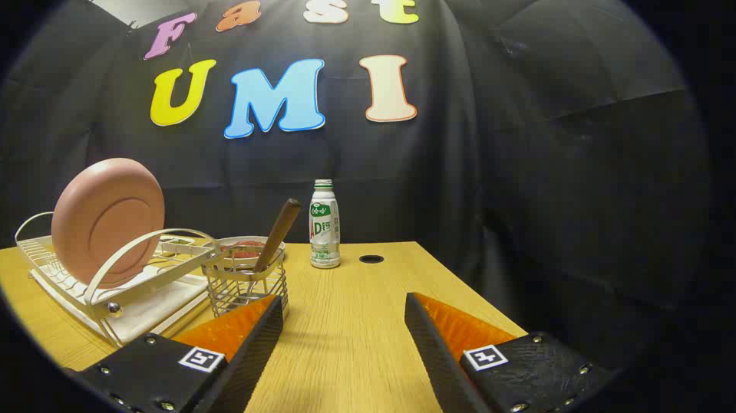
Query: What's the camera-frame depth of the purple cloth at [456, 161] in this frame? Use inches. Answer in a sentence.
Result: I don't see the purple cloth anywhere in the frame.
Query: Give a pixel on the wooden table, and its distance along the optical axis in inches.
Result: [356, 373], 6.4 inches
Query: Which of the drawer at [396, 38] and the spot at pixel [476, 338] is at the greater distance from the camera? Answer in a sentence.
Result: I can't find the drawer in this picture.
